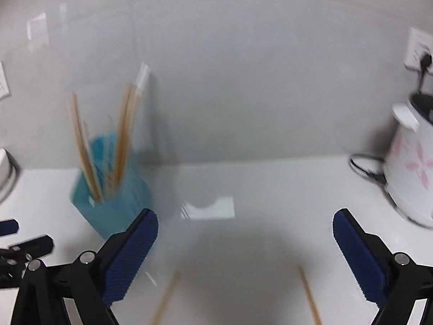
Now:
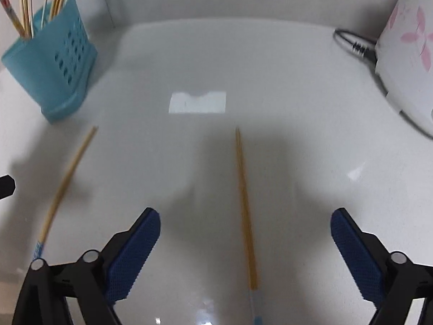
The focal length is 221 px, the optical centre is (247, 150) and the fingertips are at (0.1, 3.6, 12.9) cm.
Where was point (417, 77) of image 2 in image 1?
[419, 194]
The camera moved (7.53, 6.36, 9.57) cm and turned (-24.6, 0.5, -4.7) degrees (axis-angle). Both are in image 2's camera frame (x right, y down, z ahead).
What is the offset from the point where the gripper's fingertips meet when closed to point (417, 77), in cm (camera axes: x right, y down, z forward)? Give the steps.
Same point in image 1: (419, 194)
Lens distortion: too large to triangulate
Depth ≈ 20.9 cm
Right of the camera ≈ 21.8 cm
Down from the camera ≈ -9.4 cm
Offset = (right, down, depth) - fingertips = (21.8, -9.4, 20.9) - (0.1, 3.6, 12.9) = (21.7, -13.0, 8.0) cm
Between the fingers? no
